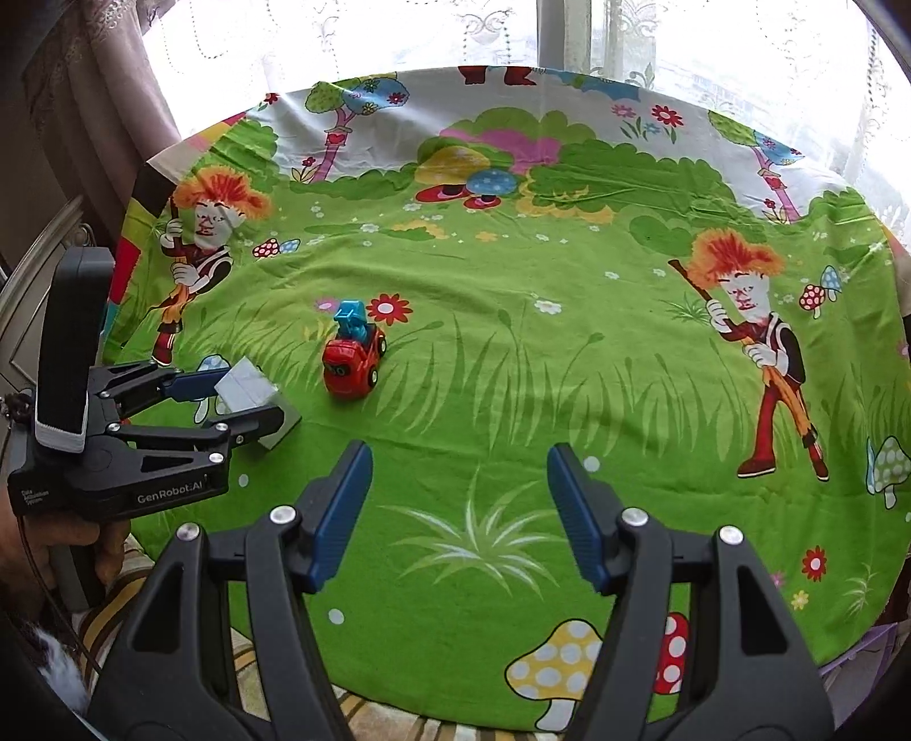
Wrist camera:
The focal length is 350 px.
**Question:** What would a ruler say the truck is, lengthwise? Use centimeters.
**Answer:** 6.4

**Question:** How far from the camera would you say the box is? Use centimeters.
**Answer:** 19.1

